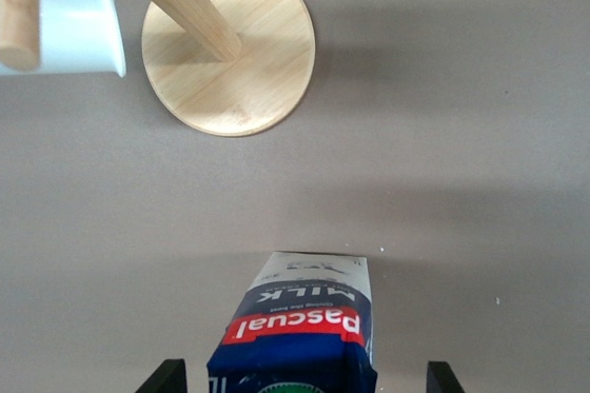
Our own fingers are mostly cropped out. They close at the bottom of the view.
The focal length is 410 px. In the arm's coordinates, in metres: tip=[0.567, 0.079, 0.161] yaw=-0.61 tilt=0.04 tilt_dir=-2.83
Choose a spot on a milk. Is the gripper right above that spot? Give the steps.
Milk: at (297, 333)
Going straight down, the gripper lands at: (306, 385)
Offset right in the image ≈ -0.002 m
Offset up in the image ≈ 0.024 m
Image right, in the arm's axes = (cos(yaw), sin(yaw)) = (cos(-0.61), sin(-0.61)) = (0.820, -0.573)
Image up, in the arm's axes = (-sin(yaw), cos(yaw)) = (0.573, 0.820)
Move = offset right × image right + offset up × image up = -0.002 × (0.820, -0.573) + 0.024 × (0.573, 0.820) = (0.012, 0.021) m
New position = tip + move = (0.567, 0.079) + (0.012, 0.021) = (0.579, 0.100) m
Distance to move = √(0.012² + 0.021²) = 0.024 m
Lined up (within 0.02 m)? 0.024 ≥ 0.02, so no
